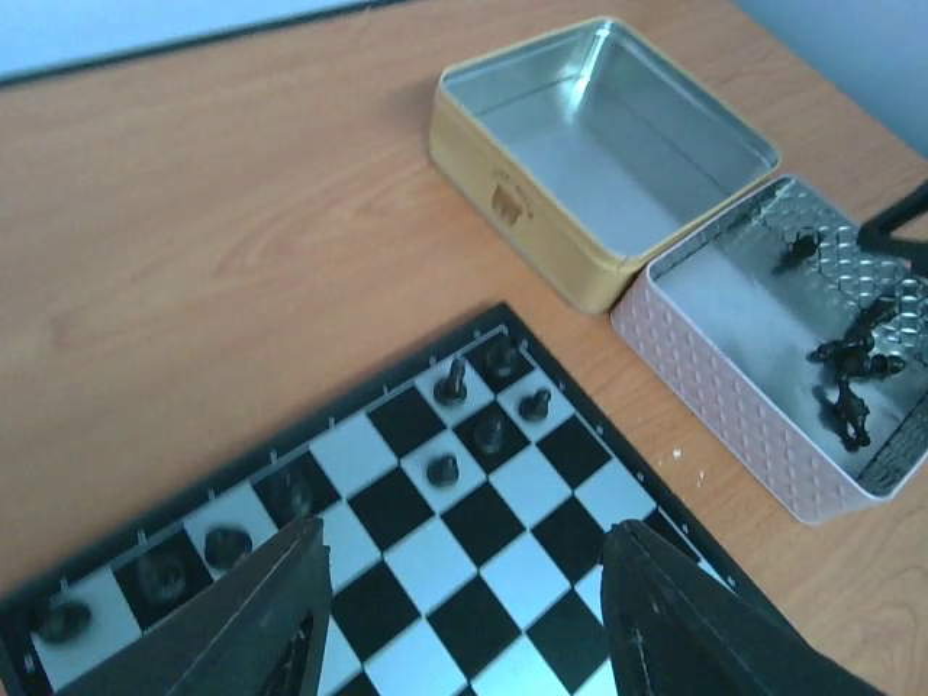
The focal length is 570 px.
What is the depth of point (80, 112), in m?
0.373
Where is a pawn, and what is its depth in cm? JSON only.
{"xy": [450, 392], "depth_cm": 29.6}
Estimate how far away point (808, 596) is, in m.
0.298
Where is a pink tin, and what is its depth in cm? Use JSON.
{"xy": [730, 312], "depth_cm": 38.2}
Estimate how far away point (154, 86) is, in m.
0.396
